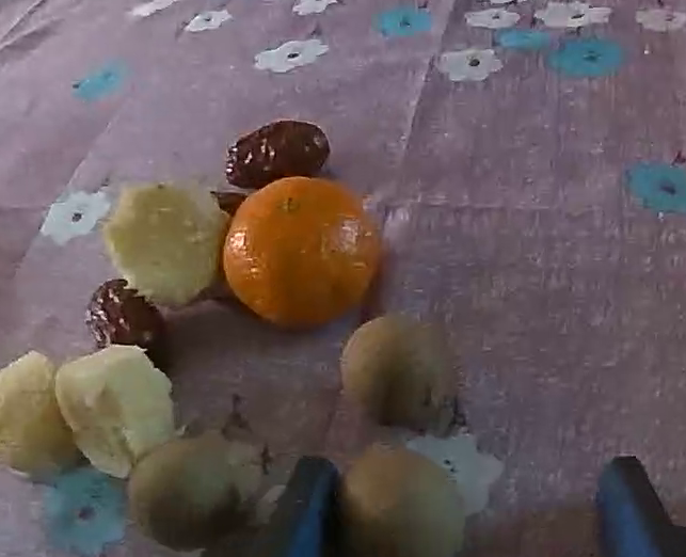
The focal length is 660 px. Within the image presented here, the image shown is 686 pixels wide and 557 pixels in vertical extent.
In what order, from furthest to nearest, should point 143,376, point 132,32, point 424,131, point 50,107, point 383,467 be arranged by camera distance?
point 132,32 → point 50,107 → point 424,131 → point 143,376 → point 383,467

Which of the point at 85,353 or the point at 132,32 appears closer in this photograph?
the point at 85,353

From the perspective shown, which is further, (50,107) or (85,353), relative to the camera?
(50,107)

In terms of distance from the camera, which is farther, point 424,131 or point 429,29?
point 429,29

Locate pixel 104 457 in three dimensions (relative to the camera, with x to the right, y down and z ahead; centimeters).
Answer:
(-5.3, 3.7, 13.1)

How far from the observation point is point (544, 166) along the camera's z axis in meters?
0.177

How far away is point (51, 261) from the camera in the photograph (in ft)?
0.632

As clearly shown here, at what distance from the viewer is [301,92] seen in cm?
22.0

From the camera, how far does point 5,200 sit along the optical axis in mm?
221

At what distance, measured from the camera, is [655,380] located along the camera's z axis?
0.426 ft

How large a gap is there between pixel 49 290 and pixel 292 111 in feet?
0.318

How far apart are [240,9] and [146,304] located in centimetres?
17.0

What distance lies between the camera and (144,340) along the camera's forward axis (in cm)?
15.3

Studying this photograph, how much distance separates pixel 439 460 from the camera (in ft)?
0.426

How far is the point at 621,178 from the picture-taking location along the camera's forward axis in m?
0.169

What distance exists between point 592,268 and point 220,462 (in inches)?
3.84

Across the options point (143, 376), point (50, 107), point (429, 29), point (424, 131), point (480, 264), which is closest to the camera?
point (143, 376)

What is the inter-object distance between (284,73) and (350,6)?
0.049m

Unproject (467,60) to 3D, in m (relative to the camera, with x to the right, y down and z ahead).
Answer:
(0.041, -0.075, 0.214)

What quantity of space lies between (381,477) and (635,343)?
0.222 feet

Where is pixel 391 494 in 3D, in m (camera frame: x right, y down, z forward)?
(0.007, 0.037, 0.107)

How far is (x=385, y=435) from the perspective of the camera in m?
0.136

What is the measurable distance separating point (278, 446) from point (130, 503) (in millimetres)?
35
